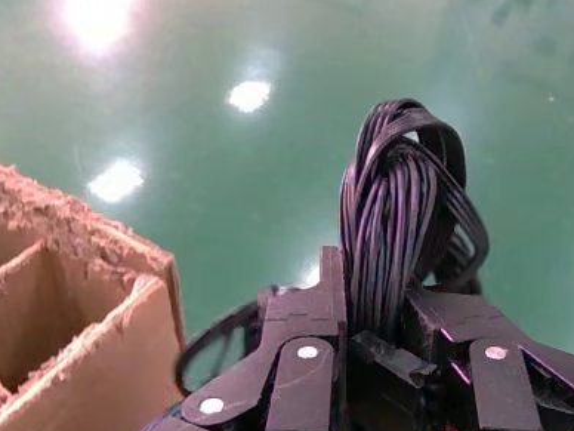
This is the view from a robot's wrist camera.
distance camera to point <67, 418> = 0.306 m.
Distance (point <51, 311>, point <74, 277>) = 0.033 m.
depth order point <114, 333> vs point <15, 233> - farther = Point <15, 233>.
